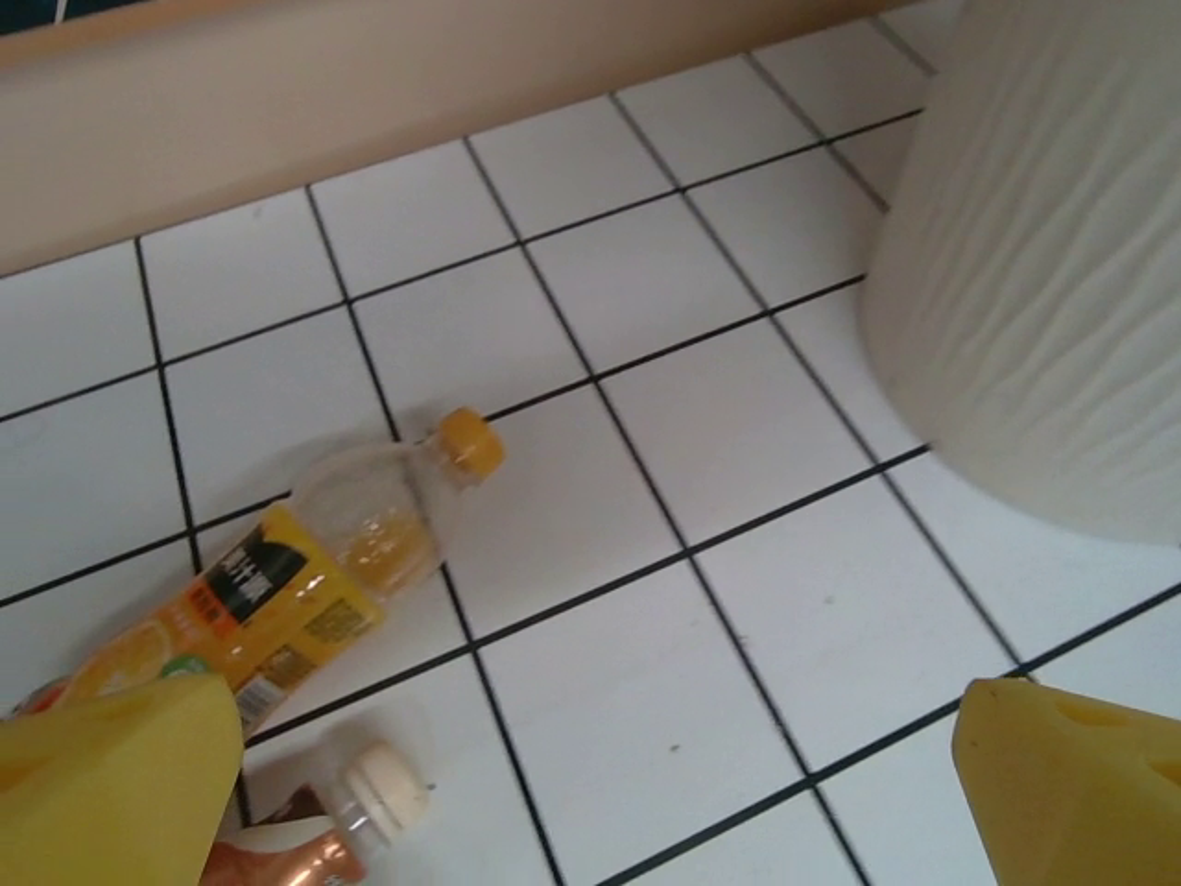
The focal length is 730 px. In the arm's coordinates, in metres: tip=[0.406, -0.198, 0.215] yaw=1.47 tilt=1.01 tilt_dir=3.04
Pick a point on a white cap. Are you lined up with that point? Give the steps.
White cap: pixel (386, 789)
Spot straight below the gripper: (592, 826)
Gap right in the image ≈ -0.070 m
Gap up in the image ≈ 0.009 m
Image right, in the arm's axes = (cos(yaw), sin(yaw)) = (cos(1.47), sin(1.47)) = (0.101, 0.995)
Image up, in the arm's axes = (-sin(yaw), cos(yaw)) = (-0.995, 0.101)
Move = gap right × image right + gap up × image up = -0.070 × (0.101, 0.995) + 0.009 × (-0.995, 0.101) = (-0.016, -0.069) m
Target = tip + move = (0.406, -0.198) + (-0.016, -0.069) = (0.390, -0.267) m
Distance to move = √((-0.016)² + (-0.069)²) = 0.071 m
Lined up (within 0.02 m)? 0.071 ≥ 0.02, so no
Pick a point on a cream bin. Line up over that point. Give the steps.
Cream bin: pixel (1052, 259)
Spot straight below the gripper: (592, 826)
Gap right in the image ≈ 0.144 m
Gap up in the image ≈ 0.151 m
Image right, in the arm's axes = (cos(yaw), sin(yaw)) = (cos(1.47), sin(1.47)) = (0.101, 0.995)
Image up, in the arm's axes = (-sin(yaw), cos(yaw)) = (-0.995, 0.101)
Move = gap right × image right + gap up × image up = 0.144 × (0.101, 0.995) + 0.151 × (-0.995, 0.101) = (-0.136, 0.159) m
Target = tip + move = (0.406, -0.198) + (-0.136, 0.159) = (0.270, -0.039) m
Distance to move = √((-0.136)² + 0.159²) = 0.209 m
Lined up before the move (within 0.02 m)? 0.209 ≥ 0.02, so no
